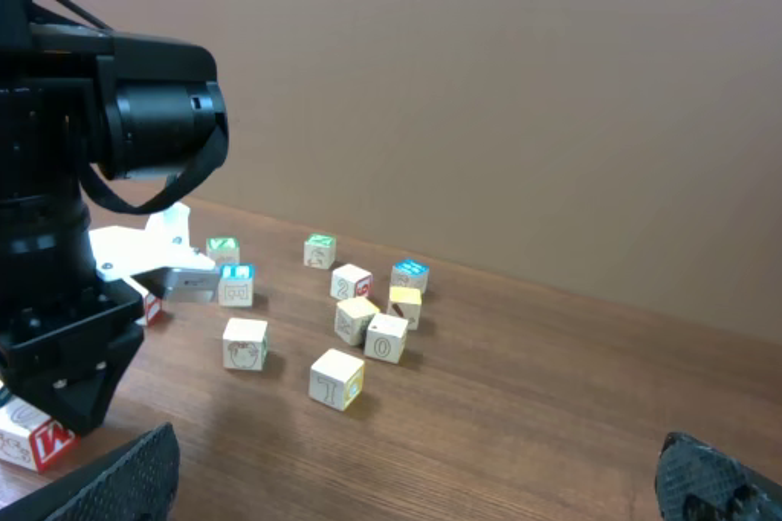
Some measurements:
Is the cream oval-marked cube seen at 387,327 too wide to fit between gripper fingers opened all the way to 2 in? nope
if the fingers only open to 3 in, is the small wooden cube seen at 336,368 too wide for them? nope
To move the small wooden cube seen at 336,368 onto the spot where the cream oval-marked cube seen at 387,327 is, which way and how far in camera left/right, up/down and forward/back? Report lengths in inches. right 1.3; up 0.9; forward 2.3
